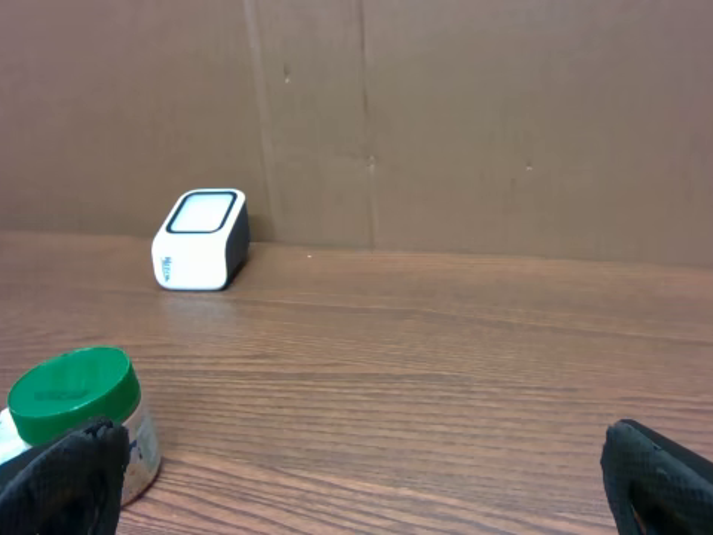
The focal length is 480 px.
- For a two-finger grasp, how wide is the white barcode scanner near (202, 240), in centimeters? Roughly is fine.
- 11 cm
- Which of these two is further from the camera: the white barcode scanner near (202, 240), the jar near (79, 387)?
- the white barcode scanner
